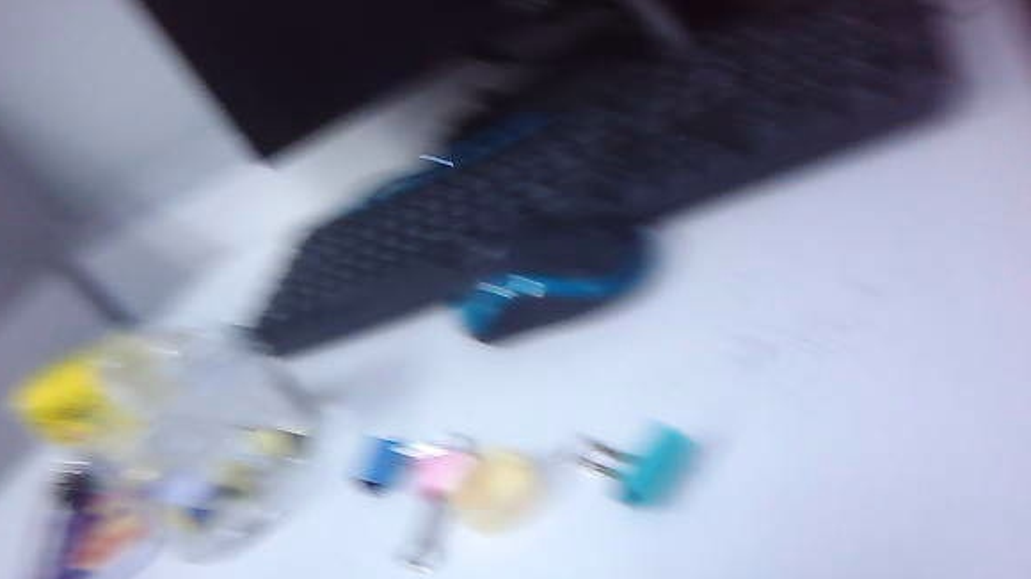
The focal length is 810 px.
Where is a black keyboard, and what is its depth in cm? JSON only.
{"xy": [800, 70], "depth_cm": 36.7}
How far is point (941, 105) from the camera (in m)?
0.31
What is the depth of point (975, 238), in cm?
26.3
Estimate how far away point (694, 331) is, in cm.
30.8
